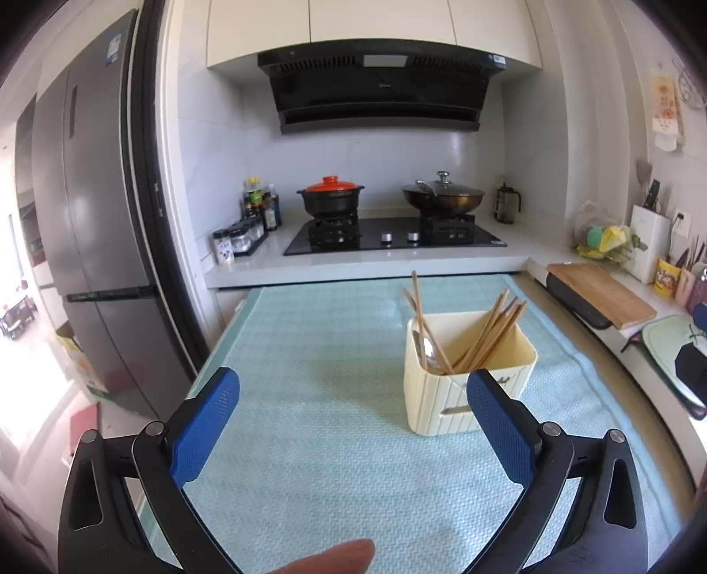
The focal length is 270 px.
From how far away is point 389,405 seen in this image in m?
0.383

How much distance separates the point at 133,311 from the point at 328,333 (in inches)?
29.96

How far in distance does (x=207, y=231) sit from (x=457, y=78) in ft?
3.584

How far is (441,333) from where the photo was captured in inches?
15.09

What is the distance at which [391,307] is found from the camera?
0.631m

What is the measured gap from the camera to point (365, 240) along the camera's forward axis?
907mm

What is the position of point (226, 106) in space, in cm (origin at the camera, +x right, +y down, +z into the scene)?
(-49.2, -73.4, 81.1)

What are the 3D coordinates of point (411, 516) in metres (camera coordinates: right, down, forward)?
(0.068, 0.254, 0.226)

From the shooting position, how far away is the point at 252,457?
305 millimetres

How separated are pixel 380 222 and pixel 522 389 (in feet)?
3.049

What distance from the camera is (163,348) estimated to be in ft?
2.674

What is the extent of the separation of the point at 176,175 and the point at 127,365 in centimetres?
88.9

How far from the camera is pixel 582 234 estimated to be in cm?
69.1

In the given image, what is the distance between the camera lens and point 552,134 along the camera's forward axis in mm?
680

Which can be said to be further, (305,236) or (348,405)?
(305,236)

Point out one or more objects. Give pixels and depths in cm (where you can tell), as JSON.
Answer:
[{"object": "table", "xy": [335, 397], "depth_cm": 40.3}, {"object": "fridge", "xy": [102, 247]}]

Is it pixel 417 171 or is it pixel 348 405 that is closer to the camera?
pixel 348 405
